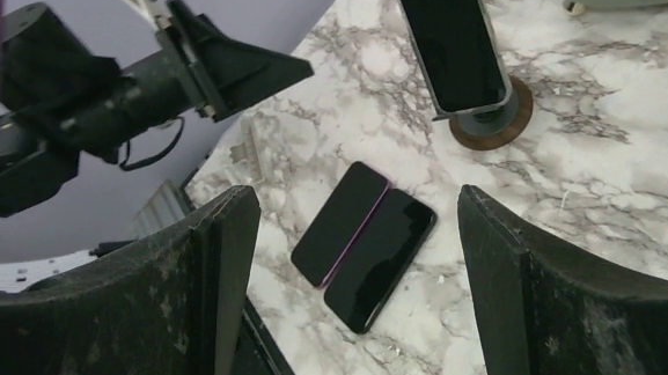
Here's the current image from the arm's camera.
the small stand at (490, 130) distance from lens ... 47 centimetres
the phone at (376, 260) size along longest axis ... 15 centimetres
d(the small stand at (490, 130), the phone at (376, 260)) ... 18 centimetres
